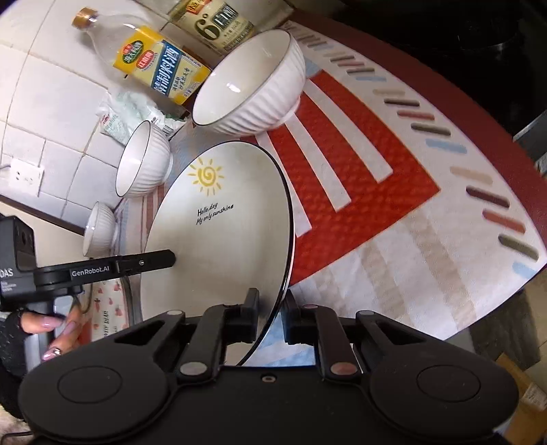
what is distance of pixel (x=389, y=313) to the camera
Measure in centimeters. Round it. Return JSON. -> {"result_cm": 12}
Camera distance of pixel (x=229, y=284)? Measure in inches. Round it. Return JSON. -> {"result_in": 7}
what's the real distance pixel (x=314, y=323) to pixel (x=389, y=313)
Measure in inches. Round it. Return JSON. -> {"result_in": 2}
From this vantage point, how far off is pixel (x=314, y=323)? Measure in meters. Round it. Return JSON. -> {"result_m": 0.09}
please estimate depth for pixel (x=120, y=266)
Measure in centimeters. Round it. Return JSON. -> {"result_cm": 19}
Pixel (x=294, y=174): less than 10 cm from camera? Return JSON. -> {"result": false}
